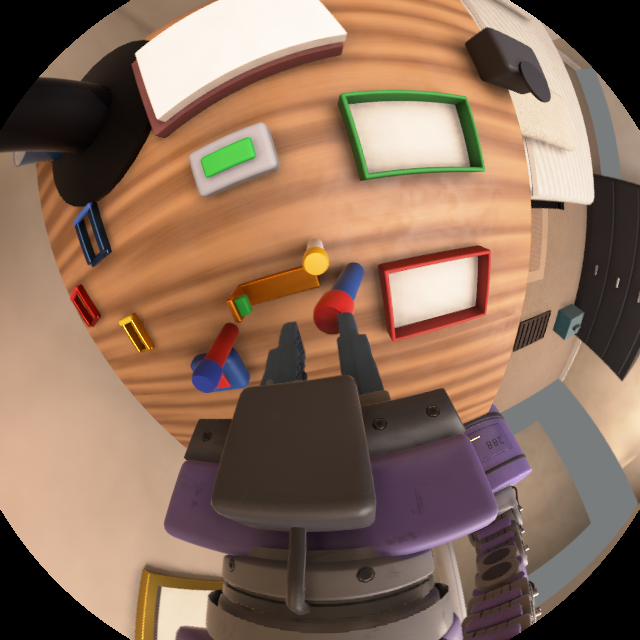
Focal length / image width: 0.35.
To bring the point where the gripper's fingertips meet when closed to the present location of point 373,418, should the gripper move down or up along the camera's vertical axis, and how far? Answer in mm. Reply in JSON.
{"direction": "down", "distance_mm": 21}

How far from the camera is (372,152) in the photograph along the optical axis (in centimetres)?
17.0

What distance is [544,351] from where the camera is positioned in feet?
5.43

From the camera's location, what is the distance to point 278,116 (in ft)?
0.50

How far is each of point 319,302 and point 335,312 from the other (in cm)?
1.4

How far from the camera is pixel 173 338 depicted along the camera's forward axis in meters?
0.27

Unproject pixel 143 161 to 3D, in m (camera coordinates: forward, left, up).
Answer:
(0.154, 0.204, 0.184)

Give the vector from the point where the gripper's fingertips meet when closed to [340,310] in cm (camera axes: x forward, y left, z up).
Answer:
(-0.8, -1.3, 1.6)

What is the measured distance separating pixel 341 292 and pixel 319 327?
0.03 meters

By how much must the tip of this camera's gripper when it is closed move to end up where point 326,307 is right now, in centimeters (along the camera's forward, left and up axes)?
(-0.6, -0.4, 1.8)

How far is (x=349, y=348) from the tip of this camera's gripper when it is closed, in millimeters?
46

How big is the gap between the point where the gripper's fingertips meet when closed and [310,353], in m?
0.14

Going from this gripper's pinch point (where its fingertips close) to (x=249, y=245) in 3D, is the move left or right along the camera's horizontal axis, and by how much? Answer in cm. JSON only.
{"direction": "left", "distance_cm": 7.4}

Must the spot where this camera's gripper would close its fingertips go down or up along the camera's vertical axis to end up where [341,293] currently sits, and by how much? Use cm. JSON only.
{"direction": "up", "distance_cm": 2.9}

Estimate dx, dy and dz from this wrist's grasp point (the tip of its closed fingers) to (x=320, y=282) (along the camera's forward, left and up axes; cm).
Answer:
(8.4, 0.0, 5.1)

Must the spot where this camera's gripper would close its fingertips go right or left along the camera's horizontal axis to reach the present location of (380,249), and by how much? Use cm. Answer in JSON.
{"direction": "right", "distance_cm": 6.4}

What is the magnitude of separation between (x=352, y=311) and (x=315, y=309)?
0.091 feet

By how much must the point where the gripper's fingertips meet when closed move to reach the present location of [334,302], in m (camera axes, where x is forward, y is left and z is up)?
(-0.006, -0.010, 0.022)

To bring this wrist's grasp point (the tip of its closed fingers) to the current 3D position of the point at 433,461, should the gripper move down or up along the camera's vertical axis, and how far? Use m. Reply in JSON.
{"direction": "down", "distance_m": 0.028}

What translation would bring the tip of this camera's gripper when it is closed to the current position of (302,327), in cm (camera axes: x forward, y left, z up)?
(11.2, 2.2, 0.1)
